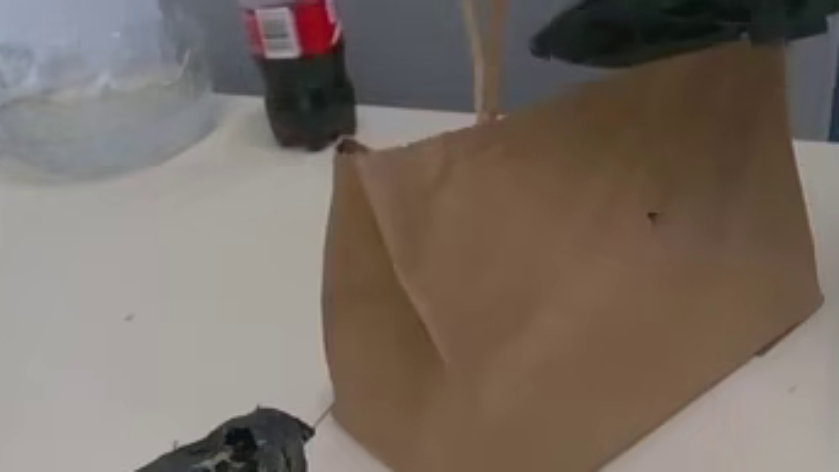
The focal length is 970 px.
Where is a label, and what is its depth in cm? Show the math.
Location: (297, 30)
Endpoints: (248, 37), (337, 23)
Apparent size = sqrt((337 - 248)^2 + (37 - 23)^2) = 90 px
True size ≈ 5.6 cm
Distance = focal length * true size / apparent size = 970 * 5.6 / 90 = 60.4 cm
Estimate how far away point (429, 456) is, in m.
0.353
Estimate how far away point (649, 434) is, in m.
0.383
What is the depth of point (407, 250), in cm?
31.0
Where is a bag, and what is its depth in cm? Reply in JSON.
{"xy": [554, 270], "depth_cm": 34.7}
